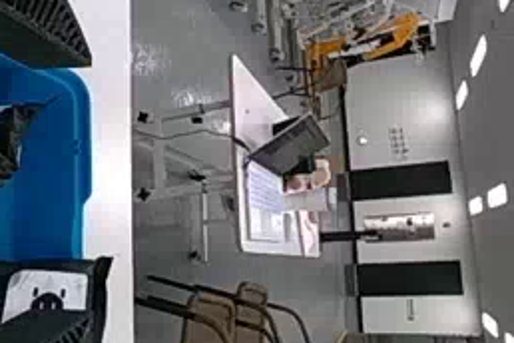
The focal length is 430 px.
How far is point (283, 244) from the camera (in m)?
1.604
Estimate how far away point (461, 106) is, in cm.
797.6
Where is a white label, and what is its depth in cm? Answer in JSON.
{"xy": [42, 290], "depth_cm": 35.4}
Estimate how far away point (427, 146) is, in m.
8.080
